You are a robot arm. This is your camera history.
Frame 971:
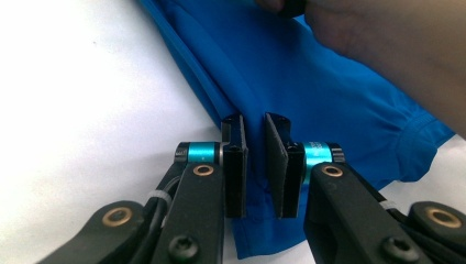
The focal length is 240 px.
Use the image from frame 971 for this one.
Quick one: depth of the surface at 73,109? 9.5 cm or so.
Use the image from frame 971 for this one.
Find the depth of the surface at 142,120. It's roughly 10.3 cm from the lens.
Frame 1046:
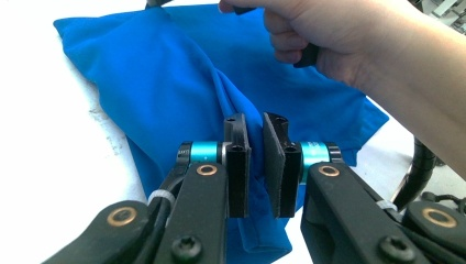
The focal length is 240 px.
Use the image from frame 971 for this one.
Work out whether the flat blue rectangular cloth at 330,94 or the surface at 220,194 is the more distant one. The flat blue rectangular cloth at 330,94 is the farther one.
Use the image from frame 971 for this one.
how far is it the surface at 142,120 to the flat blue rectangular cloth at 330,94 About 13.5 cm apart.
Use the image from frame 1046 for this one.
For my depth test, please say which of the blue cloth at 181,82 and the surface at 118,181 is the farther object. It would be the blue cloth at 181,82.
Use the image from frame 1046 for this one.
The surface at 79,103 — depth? Depth: 15.2 cm.
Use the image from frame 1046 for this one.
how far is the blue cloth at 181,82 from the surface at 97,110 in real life Estimated: 5.7 cm.
